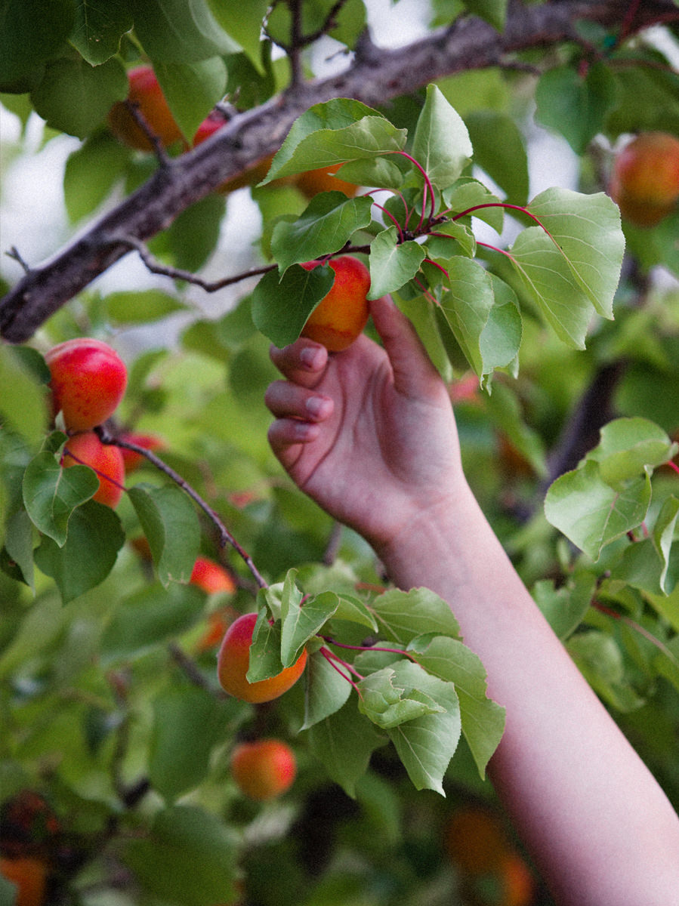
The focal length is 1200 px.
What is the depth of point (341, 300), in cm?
63.8
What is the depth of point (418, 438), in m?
0.707
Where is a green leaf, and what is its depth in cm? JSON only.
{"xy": [335, 137], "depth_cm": 54.0}
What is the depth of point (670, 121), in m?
0.913
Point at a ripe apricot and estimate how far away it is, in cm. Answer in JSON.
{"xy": [340, 304], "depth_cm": 63.9}
